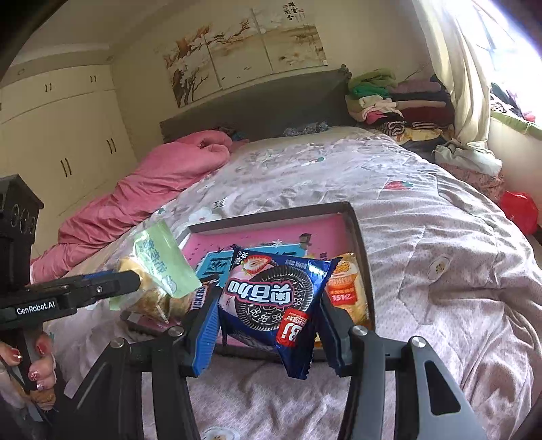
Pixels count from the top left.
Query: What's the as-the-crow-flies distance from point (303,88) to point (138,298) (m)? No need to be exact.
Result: Looks like 2.11 metres.
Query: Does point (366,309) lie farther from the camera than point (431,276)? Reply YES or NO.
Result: NO
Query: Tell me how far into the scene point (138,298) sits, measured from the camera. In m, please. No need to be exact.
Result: I'd estimate 0.16 metres.
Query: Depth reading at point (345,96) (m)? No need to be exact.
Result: Around 1.54 metres.
